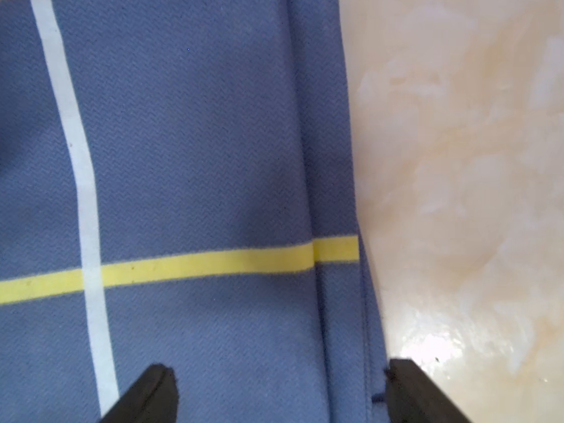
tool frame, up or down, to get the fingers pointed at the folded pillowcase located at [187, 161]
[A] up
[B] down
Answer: A
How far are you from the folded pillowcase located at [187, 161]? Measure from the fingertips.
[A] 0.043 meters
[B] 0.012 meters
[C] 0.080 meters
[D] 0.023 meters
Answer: C
